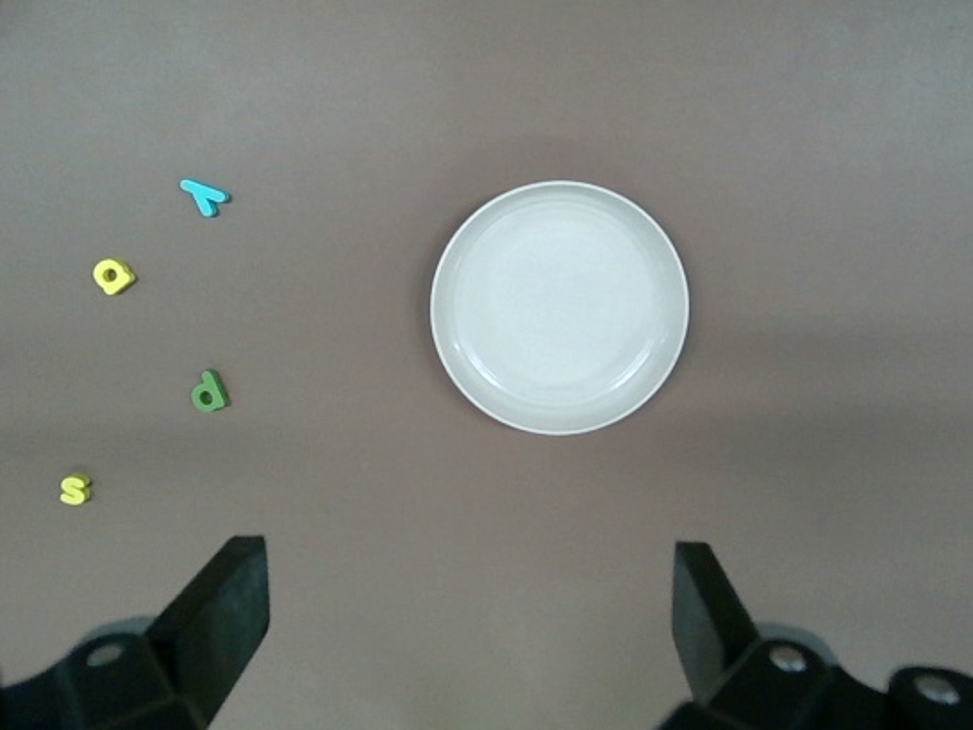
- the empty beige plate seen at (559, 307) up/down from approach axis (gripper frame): Up by 0.5 in
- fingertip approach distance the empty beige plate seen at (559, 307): 15.4 in
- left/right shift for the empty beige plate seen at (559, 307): Right by 1.7 in
